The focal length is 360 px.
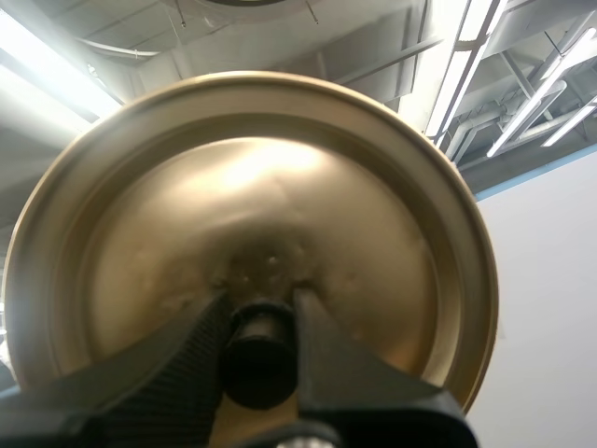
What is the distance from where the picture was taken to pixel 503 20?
2.217m

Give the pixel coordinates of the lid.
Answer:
(280, 187)

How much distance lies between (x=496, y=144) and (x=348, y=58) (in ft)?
11.184

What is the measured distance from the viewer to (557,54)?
3499mm

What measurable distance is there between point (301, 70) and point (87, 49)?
1075 millimetres

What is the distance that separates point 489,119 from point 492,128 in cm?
33.3

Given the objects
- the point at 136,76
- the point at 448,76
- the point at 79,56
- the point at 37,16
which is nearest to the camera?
the point at 37,16

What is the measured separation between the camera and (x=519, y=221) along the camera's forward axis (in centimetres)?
50.3

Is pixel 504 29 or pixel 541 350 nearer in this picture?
pixel 541 350

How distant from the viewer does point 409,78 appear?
2.444 metres

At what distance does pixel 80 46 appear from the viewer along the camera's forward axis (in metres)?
1.734

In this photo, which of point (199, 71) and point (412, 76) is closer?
point (199, 71)

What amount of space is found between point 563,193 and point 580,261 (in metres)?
0.096

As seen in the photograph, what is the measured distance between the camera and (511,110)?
430.9cm

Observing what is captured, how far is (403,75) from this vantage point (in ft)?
7.758

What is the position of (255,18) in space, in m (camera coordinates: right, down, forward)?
(-0.238, -0.976, 1.715)

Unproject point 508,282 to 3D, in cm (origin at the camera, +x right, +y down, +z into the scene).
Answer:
(27.6, 8.0, 48.8)

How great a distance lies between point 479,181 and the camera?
16.576 ft
